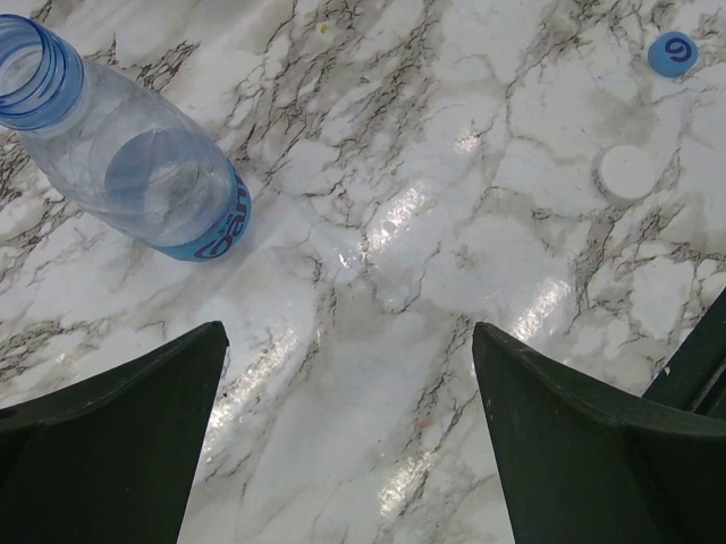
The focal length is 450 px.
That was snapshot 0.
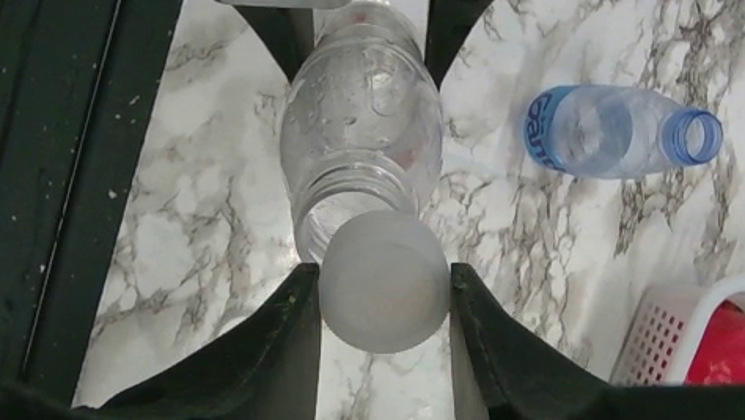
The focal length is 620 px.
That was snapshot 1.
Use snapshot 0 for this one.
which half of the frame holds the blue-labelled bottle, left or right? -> left
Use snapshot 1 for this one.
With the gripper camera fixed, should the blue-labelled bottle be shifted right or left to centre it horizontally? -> left
